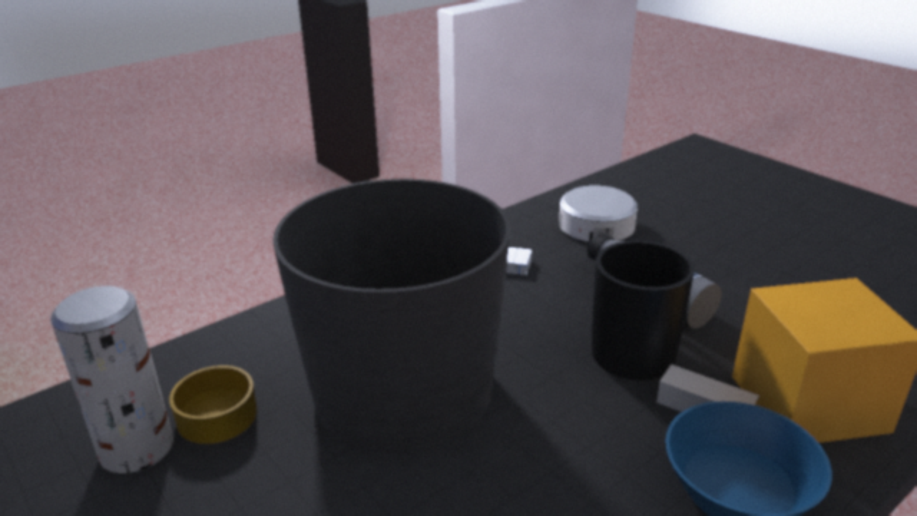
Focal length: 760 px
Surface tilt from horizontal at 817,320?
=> About 0°.
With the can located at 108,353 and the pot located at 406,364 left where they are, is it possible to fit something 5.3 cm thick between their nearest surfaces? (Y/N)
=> Y.
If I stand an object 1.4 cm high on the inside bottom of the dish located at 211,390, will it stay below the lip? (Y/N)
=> Y.
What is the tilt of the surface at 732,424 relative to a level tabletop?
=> About 62°.
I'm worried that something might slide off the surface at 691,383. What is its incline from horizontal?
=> About 1°.
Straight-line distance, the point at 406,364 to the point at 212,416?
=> About 16.4 cm.
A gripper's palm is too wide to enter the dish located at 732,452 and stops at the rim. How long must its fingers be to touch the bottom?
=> About 2.8 cm.
